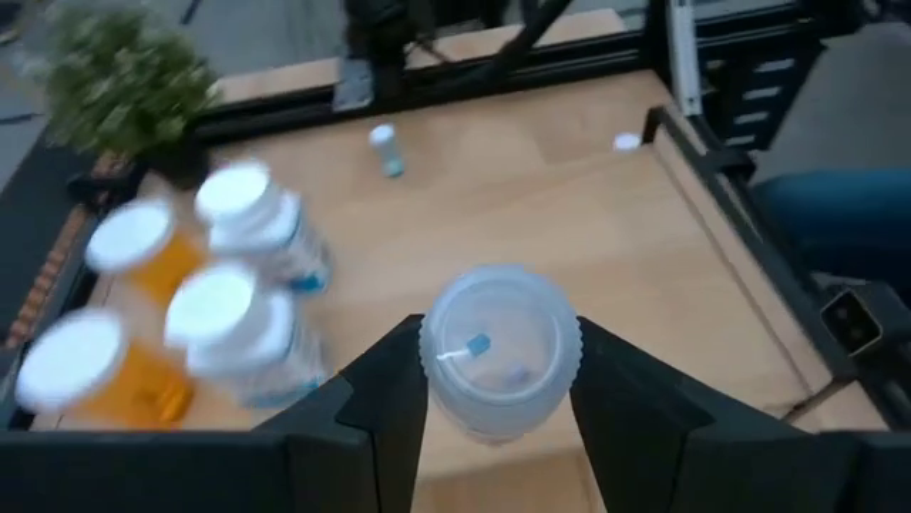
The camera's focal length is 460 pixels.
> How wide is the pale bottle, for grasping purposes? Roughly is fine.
3 cm.
